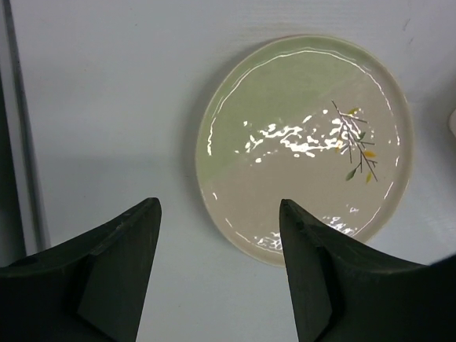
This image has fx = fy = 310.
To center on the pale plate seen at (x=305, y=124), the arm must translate right.
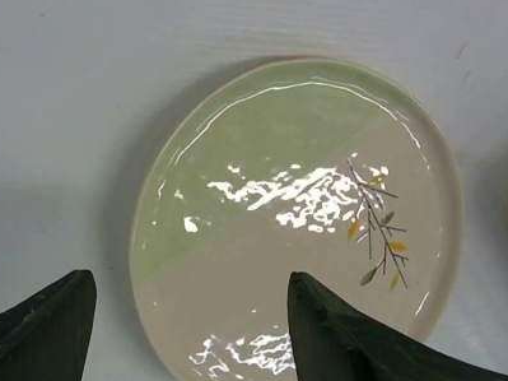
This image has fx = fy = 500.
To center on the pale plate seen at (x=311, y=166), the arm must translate right.
